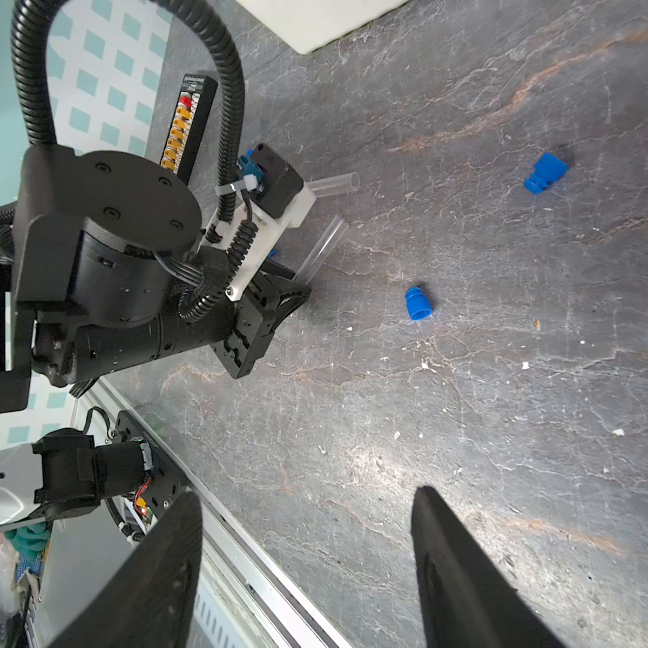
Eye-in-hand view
[INFO] fingertip distance (the test tube located at column 329, row 239) (millimetres): 274
[INFO] the blue stopper located at column 549, row 169 offset from gripper (L/R) (millimetres): right 149
[INFO] gripper advance to level with the blue stopper located at column 549, row 169 (millimetres): 173
